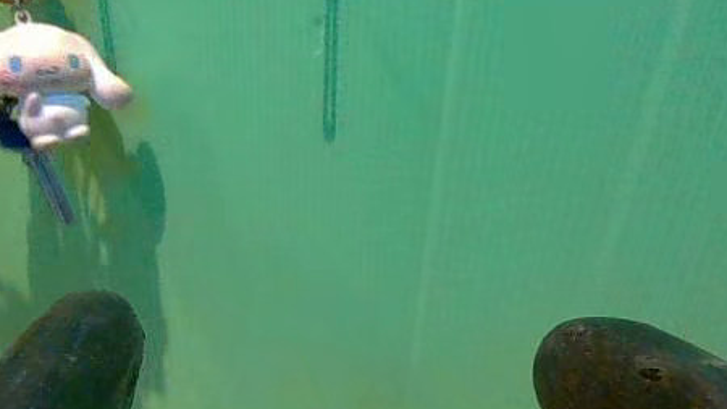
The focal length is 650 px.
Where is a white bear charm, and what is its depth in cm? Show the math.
Location: (44, 65)
Edges: (22, 130), (69, 32)
Size in the image = sqrt((69 - 22)^2 + (130 - 32)^2) = 109 px
Physical size: about 3.3 cm
Distance from the camera = focal length * physical size / size in the image = 650 * 3.3 / 109 = 19.7 cm
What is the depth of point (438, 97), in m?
0.198
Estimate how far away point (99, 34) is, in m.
0.260
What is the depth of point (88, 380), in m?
0.078
